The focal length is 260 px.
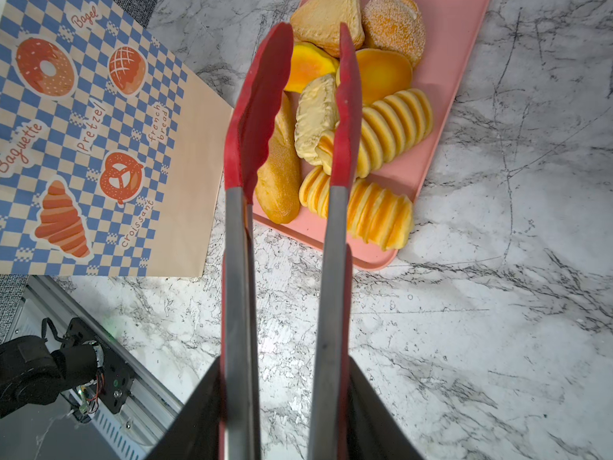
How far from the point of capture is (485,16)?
34.6 centimetres

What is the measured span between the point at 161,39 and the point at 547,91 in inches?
27.28

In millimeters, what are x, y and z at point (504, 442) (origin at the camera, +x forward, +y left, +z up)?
(280, -190, -192)

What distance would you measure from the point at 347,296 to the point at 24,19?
1.060 feet

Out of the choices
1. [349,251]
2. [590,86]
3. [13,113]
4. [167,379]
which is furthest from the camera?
[167,379]

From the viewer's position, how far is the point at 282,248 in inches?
15.10

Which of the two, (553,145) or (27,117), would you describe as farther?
(553,145)

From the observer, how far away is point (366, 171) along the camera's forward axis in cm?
30.5

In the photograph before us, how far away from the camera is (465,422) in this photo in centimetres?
29.1

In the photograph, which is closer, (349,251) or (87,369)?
(349,251)

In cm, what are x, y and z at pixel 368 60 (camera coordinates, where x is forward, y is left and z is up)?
(32.0, -7.3, 19.2)

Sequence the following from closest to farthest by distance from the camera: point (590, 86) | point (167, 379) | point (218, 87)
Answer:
point (590, 86)
point (167, 379)
point (218, 87)

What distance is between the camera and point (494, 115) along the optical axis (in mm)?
326

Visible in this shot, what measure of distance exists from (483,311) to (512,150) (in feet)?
0.563

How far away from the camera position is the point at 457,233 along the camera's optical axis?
12.58 inches

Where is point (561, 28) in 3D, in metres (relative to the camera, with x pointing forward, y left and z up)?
(0.318, -0.288, 0.214)

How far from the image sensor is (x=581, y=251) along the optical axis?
0.932ft

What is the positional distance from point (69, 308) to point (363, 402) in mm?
687

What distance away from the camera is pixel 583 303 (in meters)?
0.278

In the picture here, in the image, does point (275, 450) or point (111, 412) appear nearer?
point (275, 450)

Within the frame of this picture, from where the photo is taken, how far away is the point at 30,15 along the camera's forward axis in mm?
195

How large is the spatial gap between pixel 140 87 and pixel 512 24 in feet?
1.483
